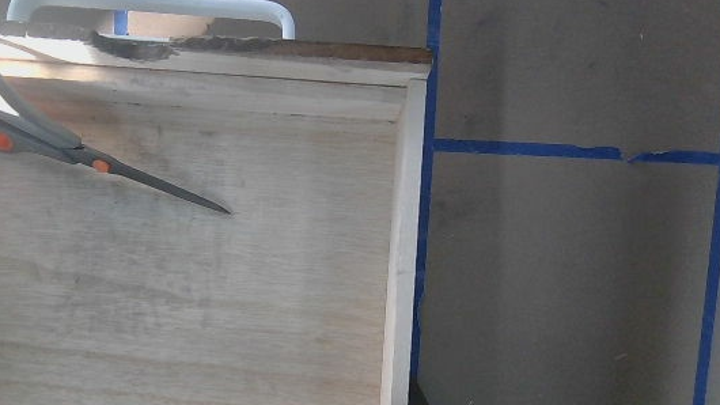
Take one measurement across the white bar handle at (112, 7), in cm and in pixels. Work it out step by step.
Actual span ≈ 15.9 cm
Opposite edges: (12, 1), (292, 19)
Span in pixels = √((292 − 12)² + (19 − 1)²) = 281 px
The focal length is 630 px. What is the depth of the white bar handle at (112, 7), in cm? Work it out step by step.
Distance = focal length × actual span / span in pixels = 630 × 15.9 / 281 = 35.6 cm
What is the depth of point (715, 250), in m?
0.50
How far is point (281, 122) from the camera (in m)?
0.39
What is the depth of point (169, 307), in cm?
38.3
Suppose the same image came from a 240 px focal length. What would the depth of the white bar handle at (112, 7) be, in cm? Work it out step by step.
Distance = focal length × actual span / span in pixels = 240 × 15.9 / 281 = 13.6 cm
